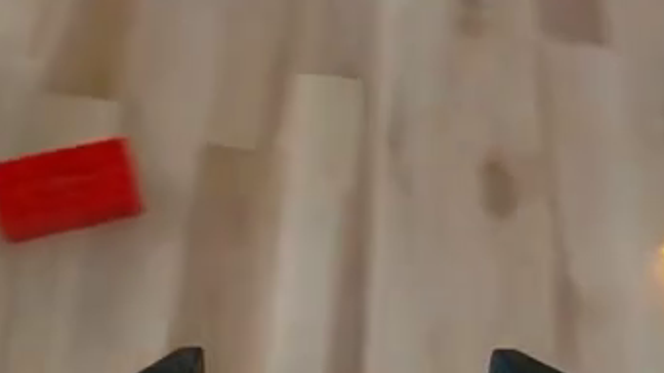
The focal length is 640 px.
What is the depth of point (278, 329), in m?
0.279
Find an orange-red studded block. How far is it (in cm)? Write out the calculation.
Pixel: (67, 188)
Edges: (54, 152), (71, 228)
Span in the image = √((71 − 54)² + (228 − 152)²) = 78 px
True span ≈ 3.4 cm
Depth = focal length × true span ÷ span in the image = 640 × 3.4 ÷ 78 = 27.9 cm
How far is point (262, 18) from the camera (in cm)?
33.7
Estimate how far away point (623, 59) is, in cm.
34.9
